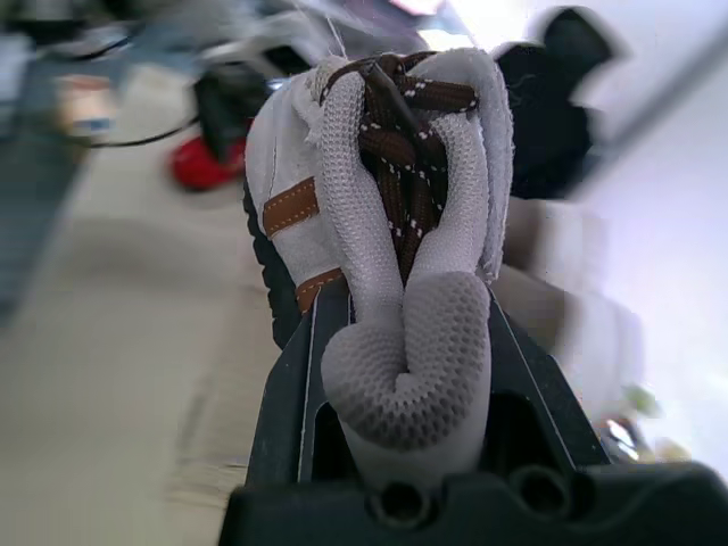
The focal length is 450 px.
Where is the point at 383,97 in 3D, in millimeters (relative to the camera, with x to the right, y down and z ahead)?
(3, -33, 82)

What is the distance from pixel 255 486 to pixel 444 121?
0.07 m

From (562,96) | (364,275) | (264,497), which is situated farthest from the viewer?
(562,96)

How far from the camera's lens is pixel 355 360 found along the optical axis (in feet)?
0.20

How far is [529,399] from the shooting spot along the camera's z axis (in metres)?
0.06

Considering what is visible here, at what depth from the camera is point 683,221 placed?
0.91m

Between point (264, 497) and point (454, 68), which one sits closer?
point (264, 497)

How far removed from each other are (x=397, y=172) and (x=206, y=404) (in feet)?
1.31

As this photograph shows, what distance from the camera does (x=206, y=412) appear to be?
0.41 metres

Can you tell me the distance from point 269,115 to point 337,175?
2.14 inches

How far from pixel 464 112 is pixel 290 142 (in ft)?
0.15

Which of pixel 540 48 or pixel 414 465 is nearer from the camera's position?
pixel 414 465

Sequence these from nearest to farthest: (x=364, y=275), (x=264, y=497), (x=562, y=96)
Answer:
(x=264, y=497), (x=364, y=275), (x=562, y=96)

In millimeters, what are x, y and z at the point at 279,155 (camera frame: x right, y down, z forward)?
(-22, -30, 113)

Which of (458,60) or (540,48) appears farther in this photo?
(540,48)

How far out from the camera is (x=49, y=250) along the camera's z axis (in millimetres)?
442

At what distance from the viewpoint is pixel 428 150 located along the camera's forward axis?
7.9cm

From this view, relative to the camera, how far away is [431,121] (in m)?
0.08

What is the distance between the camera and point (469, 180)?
7.6 centimetres

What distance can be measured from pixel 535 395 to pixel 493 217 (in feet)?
0.11

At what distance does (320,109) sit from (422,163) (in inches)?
1.15

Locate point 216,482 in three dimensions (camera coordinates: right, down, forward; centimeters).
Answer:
(-12.9, 18.1, 38.3)

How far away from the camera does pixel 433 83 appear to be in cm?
8.3
